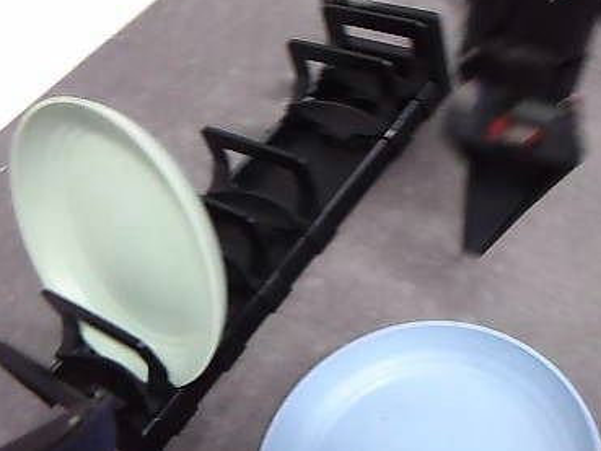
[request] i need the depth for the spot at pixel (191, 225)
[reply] 44 centimeters
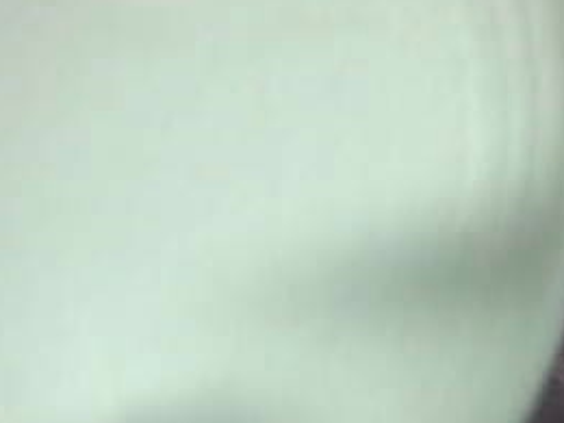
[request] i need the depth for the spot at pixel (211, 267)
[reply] 21 centimeters
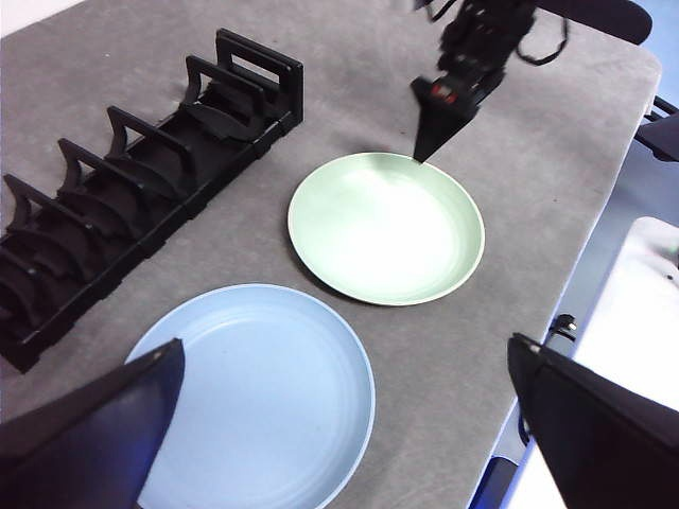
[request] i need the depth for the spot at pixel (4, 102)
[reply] 59 centimeters
